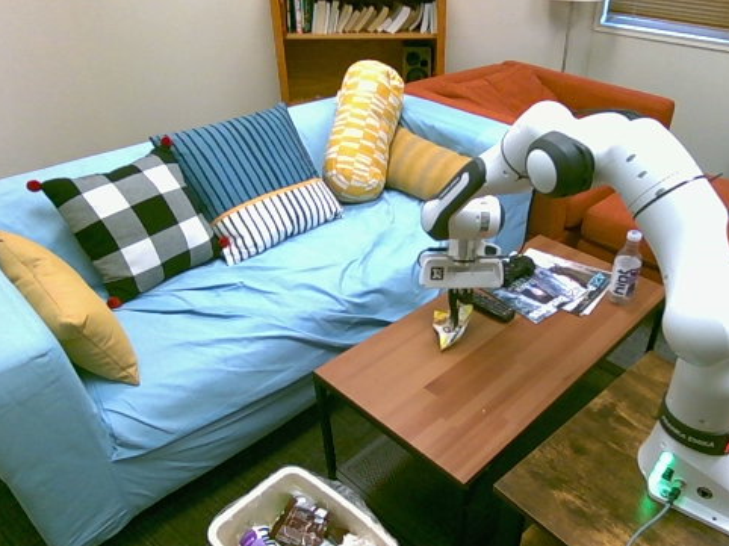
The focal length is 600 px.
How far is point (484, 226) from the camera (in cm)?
127.7
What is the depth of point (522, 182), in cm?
109.4
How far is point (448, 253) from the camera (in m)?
1.391
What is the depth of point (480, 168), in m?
1.111
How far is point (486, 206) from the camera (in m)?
1.275
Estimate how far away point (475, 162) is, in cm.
112.2
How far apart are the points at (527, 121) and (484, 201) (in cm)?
27.5
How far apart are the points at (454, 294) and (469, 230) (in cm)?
20.9
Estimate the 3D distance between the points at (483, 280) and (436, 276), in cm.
11.4
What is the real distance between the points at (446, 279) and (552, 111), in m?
0.521
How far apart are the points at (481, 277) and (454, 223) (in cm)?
22.6
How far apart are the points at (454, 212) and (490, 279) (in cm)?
27.9
